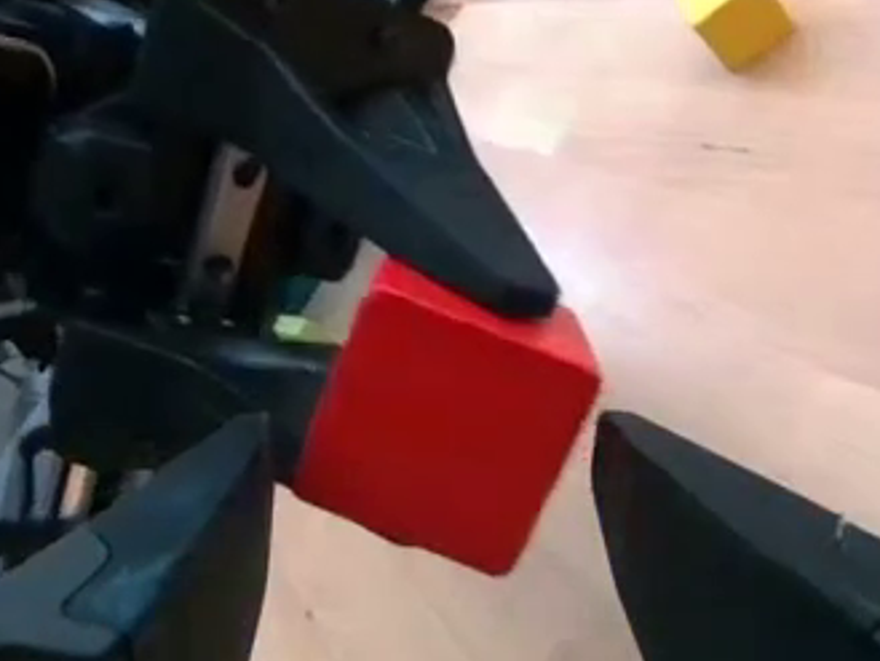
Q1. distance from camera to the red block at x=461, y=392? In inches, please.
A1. ~4.1 in

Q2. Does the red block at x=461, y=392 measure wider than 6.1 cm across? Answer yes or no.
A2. No

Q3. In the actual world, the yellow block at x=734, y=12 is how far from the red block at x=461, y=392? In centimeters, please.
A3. ~29.0 cm

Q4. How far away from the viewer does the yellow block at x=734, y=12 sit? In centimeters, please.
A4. ~33.1 cm

